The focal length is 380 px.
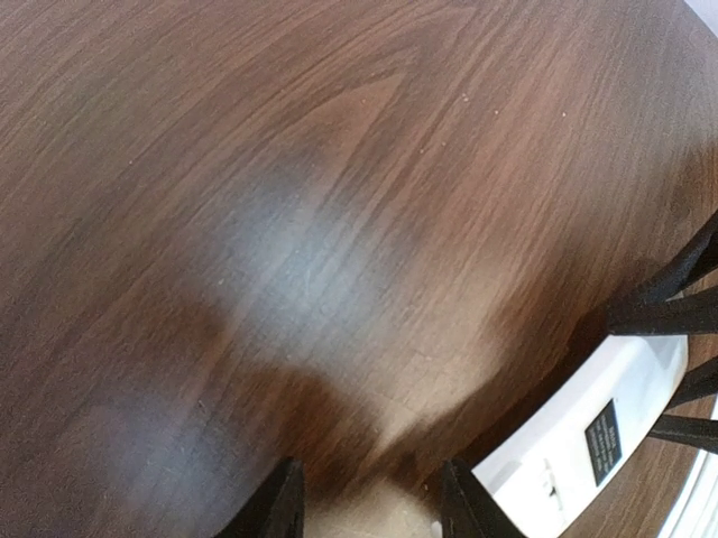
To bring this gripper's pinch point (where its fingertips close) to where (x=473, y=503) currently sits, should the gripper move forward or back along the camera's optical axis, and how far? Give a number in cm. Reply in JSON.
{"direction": "back", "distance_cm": 2.6}

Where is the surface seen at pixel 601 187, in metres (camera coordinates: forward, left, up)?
(0.165, -0.120, 0.048)

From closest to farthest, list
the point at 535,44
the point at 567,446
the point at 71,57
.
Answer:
the point at 567,446, the point at 71,57, the point at 535,44

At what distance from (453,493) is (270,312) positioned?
8.2 cm

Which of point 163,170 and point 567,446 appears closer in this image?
point 567,446

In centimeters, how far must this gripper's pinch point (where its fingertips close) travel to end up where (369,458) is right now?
3.1

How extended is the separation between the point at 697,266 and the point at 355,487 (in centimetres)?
15.7

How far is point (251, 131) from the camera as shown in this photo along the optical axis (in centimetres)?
13.6

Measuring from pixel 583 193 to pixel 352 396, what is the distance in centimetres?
14.3

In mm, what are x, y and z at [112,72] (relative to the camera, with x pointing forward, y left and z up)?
(129, 118, 96)

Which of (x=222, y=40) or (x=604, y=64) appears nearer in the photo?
(x=222, y=40)

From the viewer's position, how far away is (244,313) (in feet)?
0.41

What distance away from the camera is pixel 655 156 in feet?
0.60

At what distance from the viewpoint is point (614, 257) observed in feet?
0.52

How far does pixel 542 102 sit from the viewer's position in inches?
6.61

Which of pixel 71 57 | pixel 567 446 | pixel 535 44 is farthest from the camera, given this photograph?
pixel 535 44

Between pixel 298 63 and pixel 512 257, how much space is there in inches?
4.88

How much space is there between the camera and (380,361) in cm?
13.0

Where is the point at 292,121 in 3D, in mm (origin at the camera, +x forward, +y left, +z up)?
(140, 30, 63)

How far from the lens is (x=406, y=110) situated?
150 mm

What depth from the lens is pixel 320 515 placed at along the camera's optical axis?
11.6 centimetres

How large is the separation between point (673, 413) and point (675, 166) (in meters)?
0.16

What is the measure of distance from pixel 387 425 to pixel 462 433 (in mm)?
30

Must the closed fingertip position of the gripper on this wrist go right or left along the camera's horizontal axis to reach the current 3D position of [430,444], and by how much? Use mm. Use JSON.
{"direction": "right", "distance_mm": 21}

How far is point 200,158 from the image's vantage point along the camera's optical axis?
0.427ft

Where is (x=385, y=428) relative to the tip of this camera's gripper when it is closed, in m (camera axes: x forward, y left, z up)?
(0.033, -0.005, 0.001)
